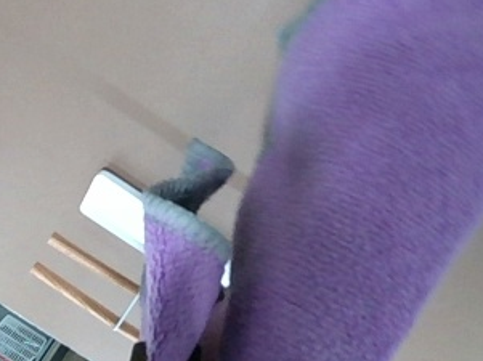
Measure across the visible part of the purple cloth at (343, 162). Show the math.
True size ≈ 6.6 cm
Endpoints: (272, 105), (456, 252)
Apparent size = √((456 - 272)² + (252 - 105)²) = 236 px
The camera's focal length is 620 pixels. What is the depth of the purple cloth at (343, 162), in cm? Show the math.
Distance = focal length × true size / apparent size = 620 × 6.6 / 236 = 17.3 cm
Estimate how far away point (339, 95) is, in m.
0.179
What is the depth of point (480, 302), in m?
0.625
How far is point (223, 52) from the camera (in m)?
0.547
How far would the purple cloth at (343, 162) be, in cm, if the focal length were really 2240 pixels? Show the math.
Distance = focal length × true size / apparent size = 2240 × 6.6 / 236 = 62.6 cm
